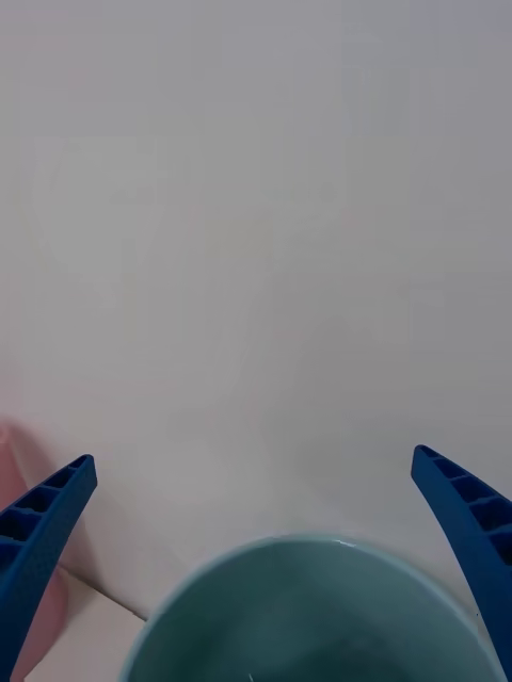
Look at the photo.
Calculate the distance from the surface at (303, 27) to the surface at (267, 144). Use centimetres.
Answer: 4.2 cm
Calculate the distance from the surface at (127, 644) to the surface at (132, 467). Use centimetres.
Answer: 22.2 cm
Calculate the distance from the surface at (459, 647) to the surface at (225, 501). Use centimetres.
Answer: 15.2 cm
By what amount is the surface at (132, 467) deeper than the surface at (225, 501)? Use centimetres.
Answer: 4.6 cm
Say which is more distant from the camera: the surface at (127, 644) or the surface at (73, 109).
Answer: the surface at (127, 644)
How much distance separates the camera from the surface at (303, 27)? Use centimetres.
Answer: 15.0 cm
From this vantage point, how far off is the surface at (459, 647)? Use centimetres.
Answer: 18.6 cm
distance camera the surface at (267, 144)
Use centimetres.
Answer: 17.4 cm
